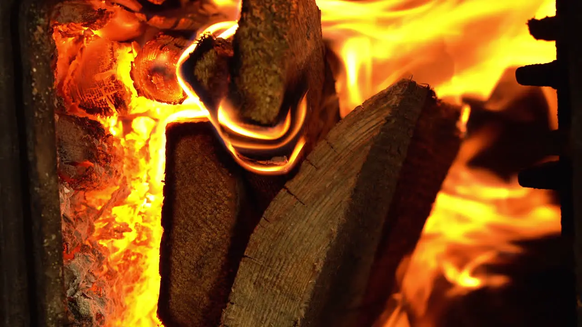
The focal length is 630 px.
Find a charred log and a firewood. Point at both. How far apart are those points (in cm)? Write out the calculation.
Charred log: pixel (219, 77), depth ≈ 37.1 cm
Firewood: pixel (412, 201), depth ≈ 39.0 cm
Offset in the image plane ≈ 13.9 cm
Depth offset = 39.0 - 37.1 = 1.9 cm
Distance = √(offset in the image plane² + depth offset²) = √(13.9² + 1.9²) = 14.0 cm
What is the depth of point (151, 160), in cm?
46.5
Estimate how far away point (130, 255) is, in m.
0.462
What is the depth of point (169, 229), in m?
0.439
